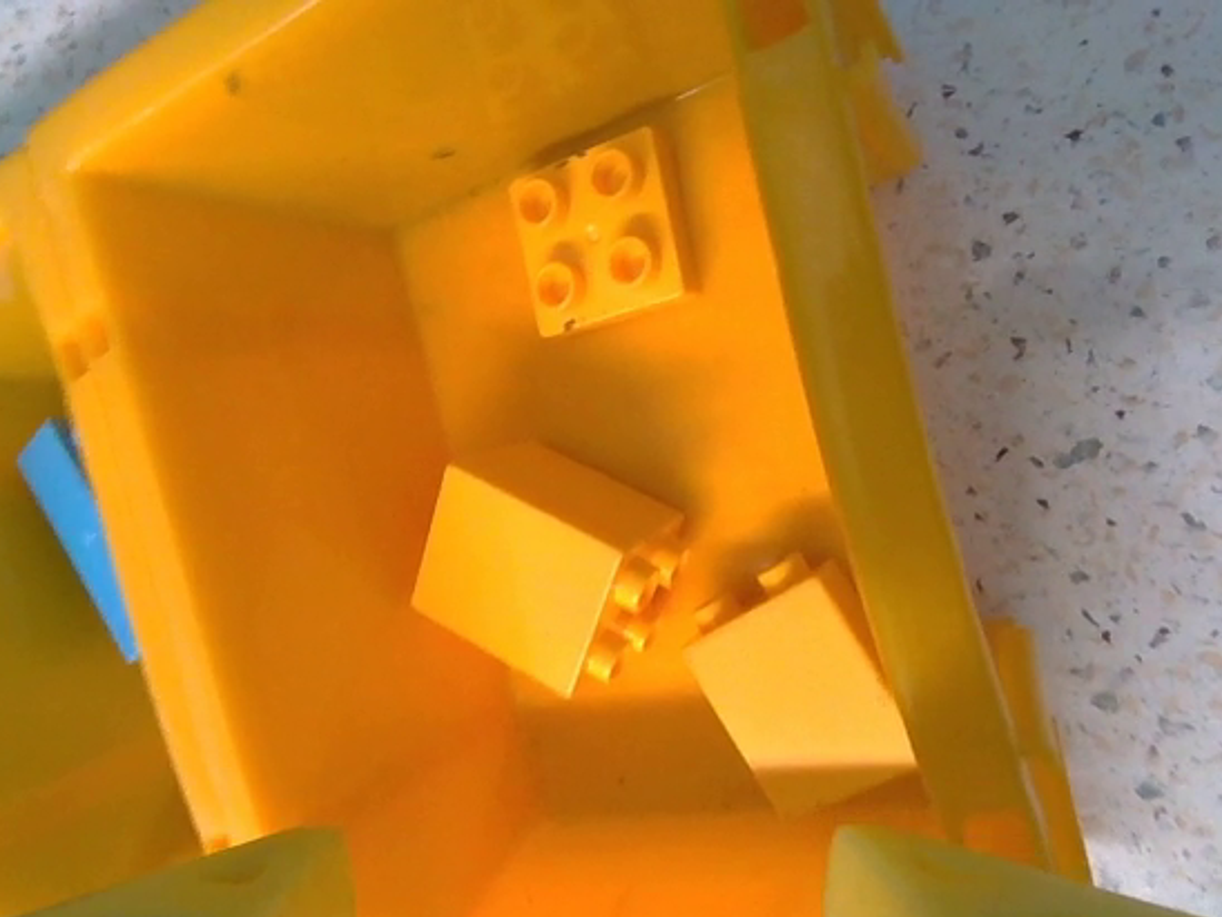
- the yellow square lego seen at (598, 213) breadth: 3.2cm
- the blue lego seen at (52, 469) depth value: 22.3cm
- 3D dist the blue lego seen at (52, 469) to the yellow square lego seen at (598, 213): 15.7cm
